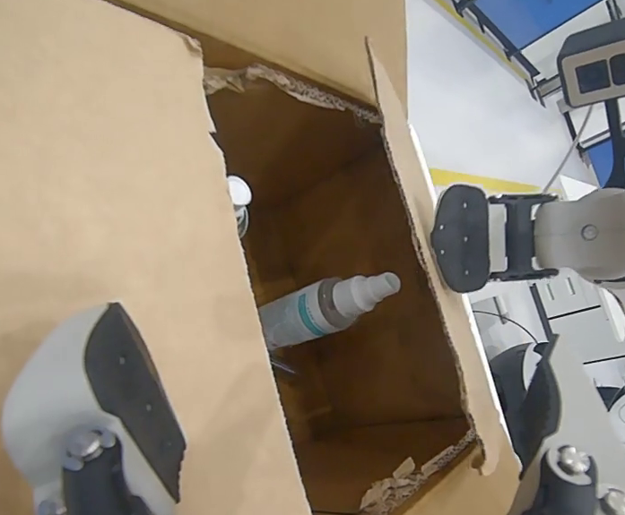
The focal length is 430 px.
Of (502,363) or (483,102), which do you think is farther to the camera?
(483,102)

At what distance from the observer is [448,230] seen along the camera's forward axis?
229mm

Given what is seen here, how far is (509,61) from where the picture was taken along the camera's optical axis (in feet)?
14.37

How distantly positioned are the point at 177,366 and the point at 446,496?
0.16 m

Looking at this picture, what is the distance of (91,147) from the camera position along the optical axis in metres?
0.14

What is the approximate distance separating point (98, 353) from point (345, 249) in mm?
285

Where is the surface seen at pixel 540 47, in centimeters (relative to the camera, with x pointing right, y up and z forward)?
(227.4, 210.5, 438.7)

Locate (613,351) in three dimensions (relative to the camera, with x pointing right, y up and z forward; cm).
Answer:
(188.9, -58.0, 249.8)

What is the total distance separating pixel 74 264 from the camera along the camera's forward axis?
0.427 feet

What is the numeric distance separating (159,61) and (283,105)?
95 millimetres

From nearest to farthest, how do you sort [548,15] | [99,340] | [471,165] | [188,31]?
[99,340] → [188,31] → [471,165] → [548,15]

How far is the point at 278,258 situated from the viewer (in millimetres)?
407

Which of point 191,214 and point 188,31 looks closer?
point 191,214

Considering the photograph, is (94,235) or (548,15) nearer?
(94,235)

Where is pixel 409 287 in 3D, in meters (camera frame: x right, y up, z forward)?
(0.076, -0.023, 0.330)

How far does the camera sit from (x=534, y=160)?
4.07 meters

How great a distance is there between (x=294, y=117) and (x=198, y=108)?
100mm

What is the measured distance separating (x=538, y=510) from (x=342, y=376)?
1.023 ft

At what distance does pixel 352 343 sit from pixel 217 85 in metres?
0.23

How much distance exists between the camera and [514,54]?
440.8 cm

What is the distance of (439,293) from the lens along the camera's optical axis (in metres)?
0.23

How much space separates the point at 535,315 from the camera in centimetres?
263.3

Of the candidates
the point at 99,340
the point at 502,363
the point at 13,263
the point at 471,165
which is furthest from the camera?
the point at 471,165
